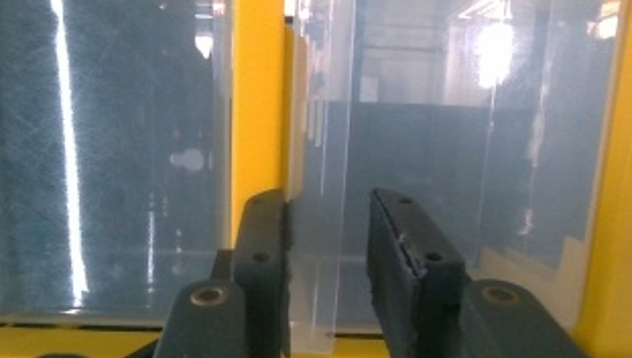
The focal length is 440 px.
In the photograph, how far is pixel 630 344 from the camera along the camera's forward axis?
114 mm

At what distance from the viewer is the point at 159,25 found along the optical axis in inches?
4.40

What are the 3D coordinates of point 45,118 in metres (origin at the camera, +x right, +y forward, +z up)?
(-0.071, 0.111, 0.016)

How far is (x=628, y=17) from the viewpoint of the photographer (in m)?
0.112

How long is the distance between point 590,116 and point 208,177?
100 mm

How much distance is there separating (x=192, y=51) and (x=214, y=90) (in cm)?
1.1

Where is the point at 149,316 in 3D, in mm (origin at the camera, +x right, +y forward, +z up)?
(-41, 105, -34)

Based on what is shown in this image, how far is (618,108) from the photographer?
4.51 inches

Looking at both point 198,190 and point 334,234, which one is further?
point 198,190

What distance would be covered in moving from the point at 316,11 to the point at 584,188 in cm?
8.3

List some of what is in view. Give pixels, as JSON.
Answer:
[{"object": "drawer", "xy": [452, 149]}]

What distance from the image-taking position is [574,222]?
12.1 cm

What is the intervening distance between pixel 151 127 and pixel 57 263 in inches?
1.79

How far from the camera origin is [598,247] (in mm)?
119

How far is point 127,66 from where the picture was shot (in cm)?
11.2

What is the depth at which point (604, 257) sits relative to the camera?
117 mm

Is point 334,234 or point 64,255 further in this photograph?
point 64,255
